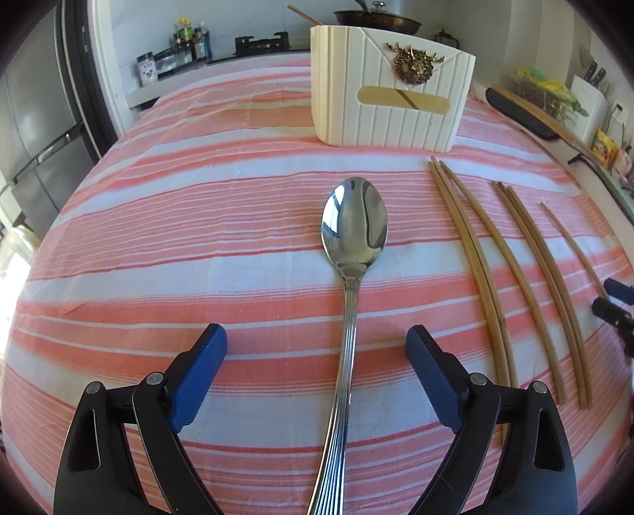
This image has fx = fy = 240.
<question>distance camera the striped cloth at (198, 246)
Use meters. Digits only.</question>
<answer>0.148</answer>
<question>How far from the camera would you say pixel (235, 334) is in meters? Digits only.</question>
<answer>0.114</answer>
<question>Find the distance between the spoon at (351, 254) and the camera. Use meters. Digits only.</question>
<answer>0.133</answer>
<question>Need depth of pixel (293, 230) from the camera. Use meters. Digits only.</question>
<answer>0.155</answer>
<question>In three-dimensional space, how far apart are the striped cloth at (198, 246) and the spoon at (351, 254) in meters? Digits only.</question>
<answer>0.097</answer>
<question>As seen in the photo, which lies farther from the camera: the white holder at (390, 89) or pixel (317, 448)?</question>
<answer>white holder at (390, 89)</answer>
<question>Range to pixel (387, 99) in meters? Digits only.</question>
<answer>0.180</answer>
<question>how far between pixel (224, 248) and the white holder at (390, 89)
Use meters. Digits only.</question>
<answer>0.193</answer>
